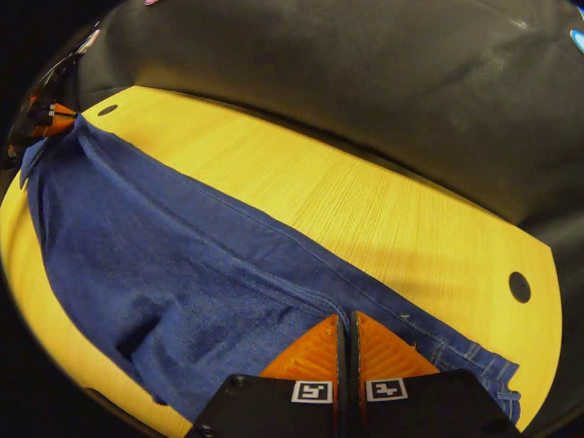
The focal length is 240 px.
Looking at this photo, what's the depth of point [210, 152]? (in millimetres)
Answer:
296 millimetres
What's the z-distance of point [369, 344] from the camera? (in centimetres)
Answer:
9.5 centimetres
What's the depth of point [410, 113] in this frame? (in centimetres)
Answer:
24.0 centimetres
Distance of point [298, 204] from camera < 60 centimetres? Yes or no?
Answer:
yes
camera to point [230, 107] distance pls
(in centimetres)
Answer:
37.7 centimetres
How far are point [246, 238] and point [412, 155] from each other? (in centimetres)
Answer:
25.6 centimetres
